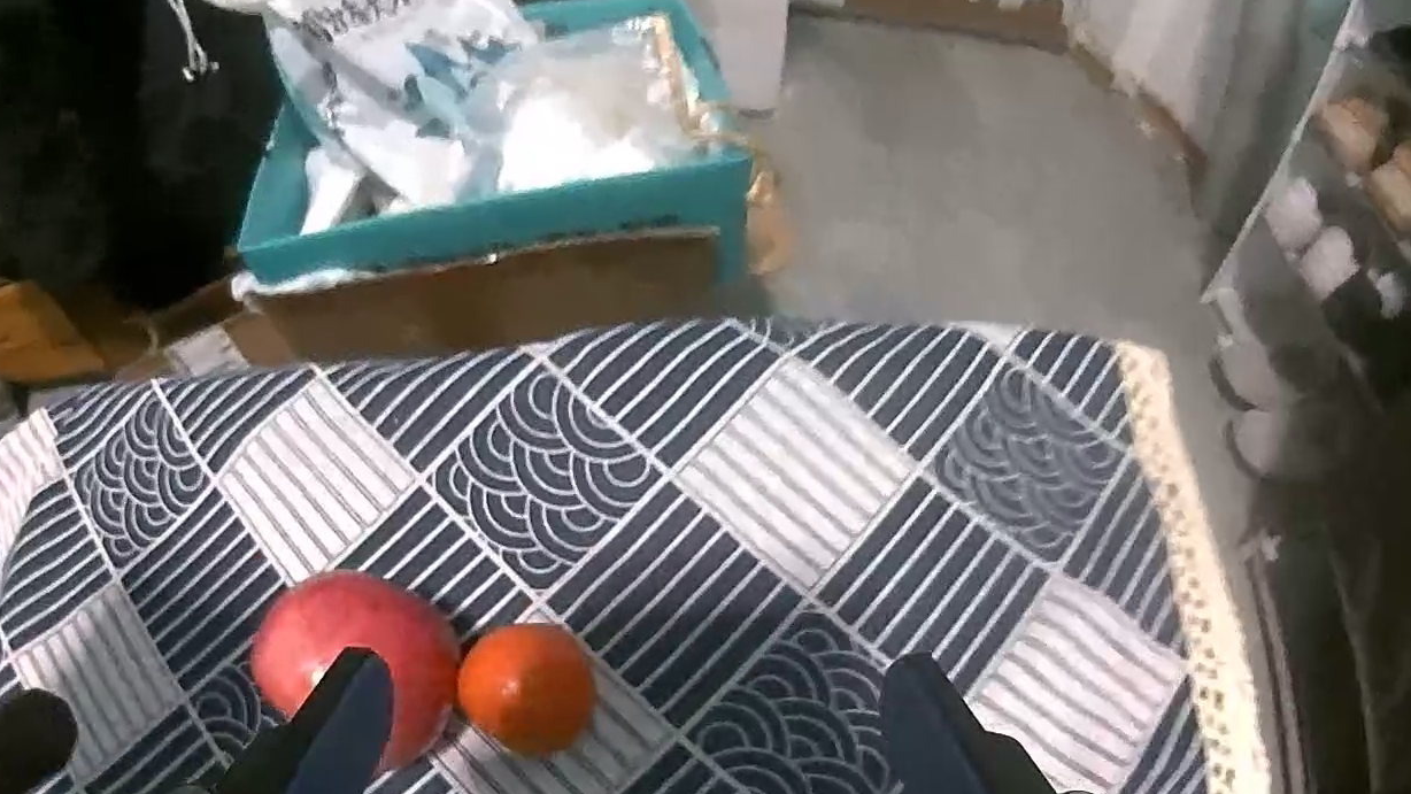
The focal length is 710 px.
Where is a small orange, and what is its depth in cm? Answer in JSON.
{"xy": [527, 683], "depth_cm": 21.8}
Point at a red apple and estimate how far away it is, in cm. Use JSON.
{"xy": [323, 615], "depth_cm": 20.1}
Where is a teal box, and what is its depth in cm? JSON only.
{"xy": [700, 194], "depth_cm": 42.9}
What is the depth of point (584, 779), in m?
0.24
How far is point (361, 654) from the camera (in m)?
0.11
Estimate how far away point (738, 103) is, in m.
1.03
